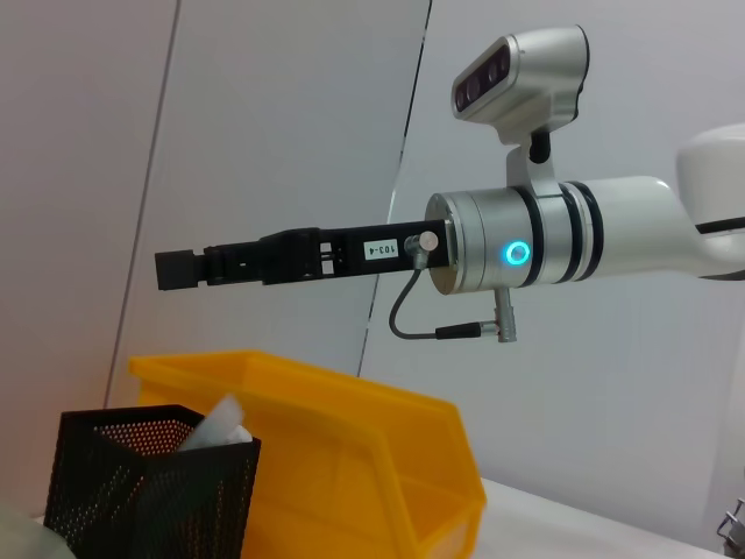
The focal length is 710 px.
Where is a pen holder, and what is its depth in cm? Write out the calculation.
Position in the image: (151, 495)
Endpoints: (50, 482), (254, 482)
Size in the image = 254 - 50 = 204 px
True size ~ 9.8 cm
Depth = focal length * true size / size in the image = 710 * 9.8 / 204 = 34.1 cm
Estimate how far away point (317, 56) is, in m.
0.672
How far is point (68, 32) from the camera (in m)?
0.435
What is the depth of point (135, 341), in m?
0.532
